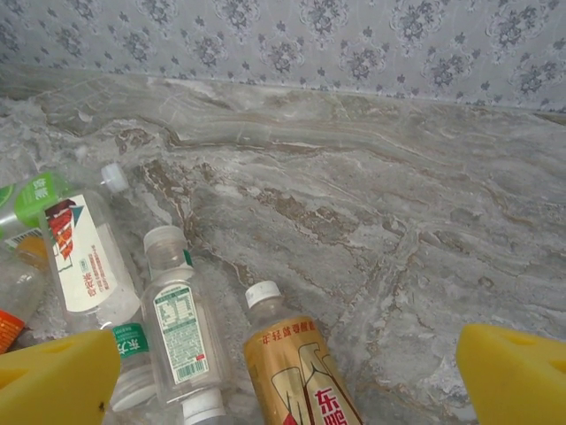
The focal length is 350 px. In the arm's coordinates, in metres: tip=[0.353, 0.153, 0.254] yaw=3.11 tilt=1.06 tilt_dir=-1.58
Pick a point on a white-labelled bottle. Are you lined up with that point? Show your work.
White-labelled bottle: at (189, 358)
Where the gripper would land, going straight down: (300, 411)
Error right in the picture ≈ -0.082 m
Error up in the picture ≈ 0.037 m
Picture right, in the arm's axes = (cos(yaw), sin(yaw)) = (cos(3.11), sin(3.11)) = (-1.000, 0.032)
Picture up, in the arm's axes = (-sin(yaw), cos(yaw)) = (-0.032, -1.000)
Move = error right · picture right + error up · picture up = -0.082 · (-1.000, 0.032) + 0.037 · (-0.032, -1.000) = (0.081, -0.040) m
Goal = tip + move = (0.353, 0.153) + (0.081, -0.040) = (0.434, 0.113) m
Length of the move = √(0.081² + (-0.040)²) = 0.090 m
Lined up (within 0.02 m)? 0.090 ≥ 0.02, so no
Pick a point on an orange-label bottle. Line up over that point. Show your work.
Orange-label bottle: at (299, 387)
Where the gripper would land, going straight down: (300, 411)
Error right in the picture ≈ 0.000 m
Error up in the picture ≈ 0.015 m
Picture right, in the arm's axes = (cos(yaw), sin(yaw)) = (cos(3.11), sin(3.11)) = (-1.000, 0.032)
Picture up, in the arm's axes = (-sin(yaw), cos(yaw)) = (-0.032, -1.000)
Move = error right · picture right + error up · picture up = 0.000 · (-1.000, 0.032) + 0.015 · (-0.032, -1.000) = (0.000, -0.015) m
Goal = tip + move = (0.353, 0.153) + (0.000, -0.015) = (0.353, 0.138) m
Length of the move = √(0.000² + (-0.015)²) = 0.015 m
Already lined up (within 0.02 m)? 0.015 < 0.02, so yes
